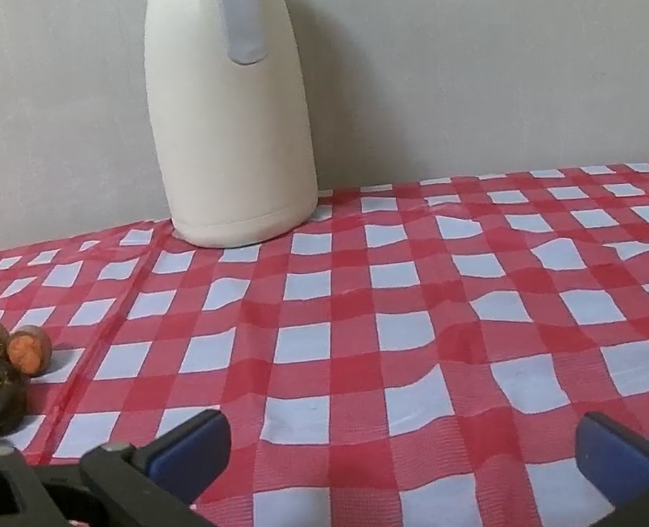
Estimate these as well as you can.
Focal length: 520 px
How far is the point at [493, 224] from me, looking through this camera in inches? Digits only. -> 15.2
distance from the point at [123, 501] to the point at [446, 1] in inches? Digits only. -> 19.4
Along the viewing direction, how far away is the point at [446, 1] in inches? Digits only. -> 17.6
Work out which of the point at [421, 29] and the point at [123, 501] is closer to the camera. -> point at [123, 501]
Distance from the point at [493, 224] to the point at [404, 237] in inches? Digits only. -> 2.7
